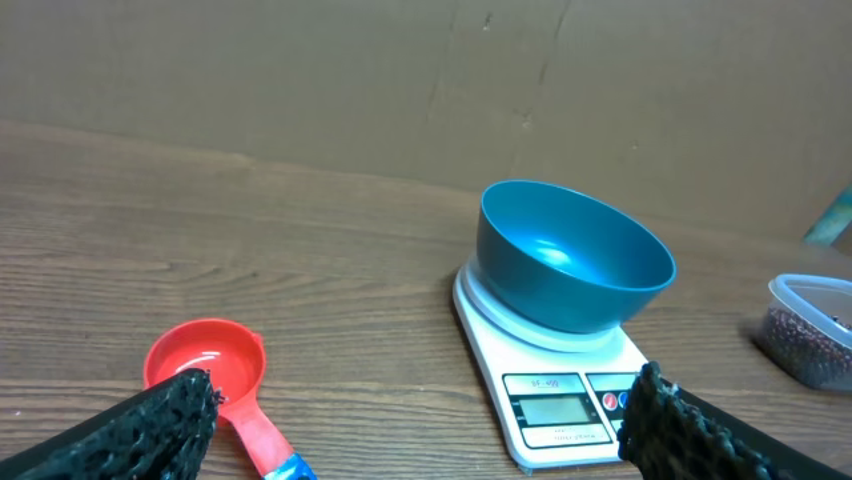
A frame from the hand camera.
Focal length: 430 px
Operator: Would tapping the blue bowl at (578,259) from the left move it closer to the middle of the image?
Robot: no
Operator: Which way should the blue bowl at (578,259) slide to reach the nearer side edge of the photo, right or left?
Robot: right
